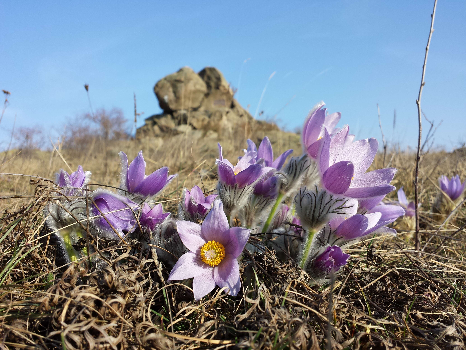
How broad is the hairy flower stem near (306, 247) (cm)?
0.4 cm.

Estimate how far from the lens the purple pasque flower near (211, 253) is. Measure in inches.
8.3 in.

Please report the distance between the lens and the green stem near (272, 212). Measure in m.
0.270 m.

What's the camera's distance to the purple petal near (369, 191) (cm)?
20.3 cm.

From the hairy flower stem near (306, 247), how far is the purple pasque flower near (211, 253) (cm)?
6.7 cm.

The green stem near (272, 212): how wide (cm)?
0.4 cm.

